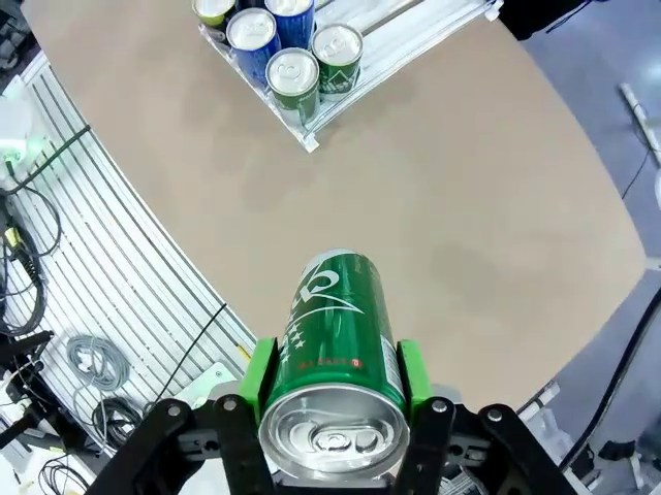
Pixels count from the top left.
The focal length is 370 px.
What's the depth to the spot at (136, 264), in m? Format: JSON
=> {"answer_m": 0.621}
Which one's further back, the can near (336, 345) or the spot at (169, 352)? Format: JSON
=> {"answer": "spot at (169, 352)"}
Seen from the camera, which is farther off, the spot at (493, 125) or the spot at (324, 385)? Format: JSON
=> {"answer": "spot at (493, 125)"}
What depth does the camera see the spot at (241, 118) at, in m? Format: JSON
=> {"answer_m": 0.469}
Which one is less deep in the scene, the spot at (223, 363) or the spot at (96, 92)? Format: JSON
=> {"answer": "spot at (96, 92)"}
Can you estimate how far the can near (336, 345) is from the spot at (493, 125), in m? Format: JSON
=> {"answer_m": 0.477}
